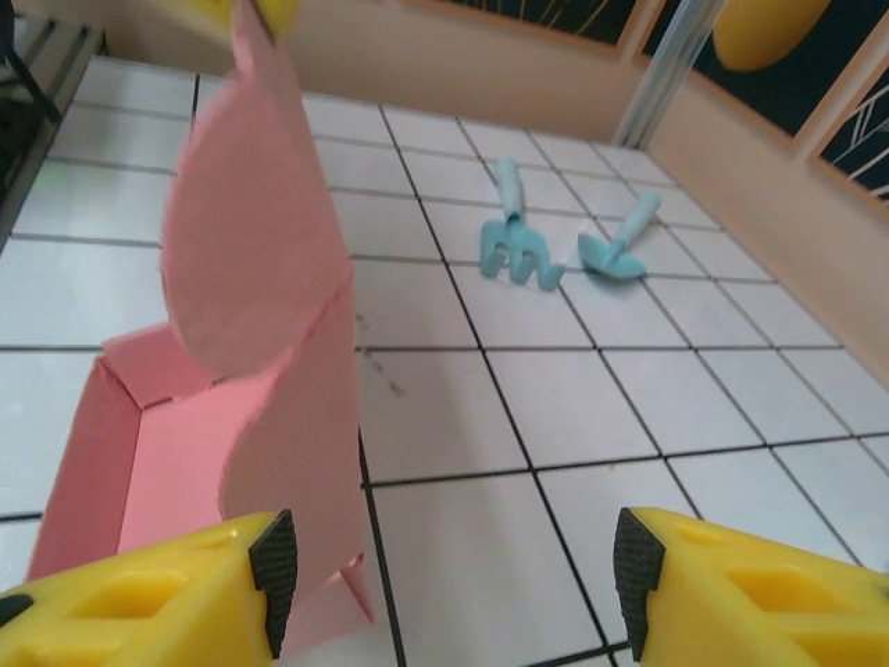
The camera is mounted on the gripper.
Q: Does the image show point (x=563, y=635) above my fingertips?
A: no
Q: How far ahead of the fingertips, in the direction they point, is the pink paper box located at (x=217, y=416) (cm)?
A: 16.4 centimetres
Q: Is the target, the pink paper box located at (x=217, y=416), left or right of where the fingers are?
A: left
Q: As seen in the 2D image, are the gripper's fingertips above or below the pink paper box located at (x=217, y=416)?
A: below
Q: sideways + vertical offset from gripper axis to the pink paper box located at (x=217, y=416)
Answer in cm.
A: left 11.8 centimetres, down 8.7 centimetres
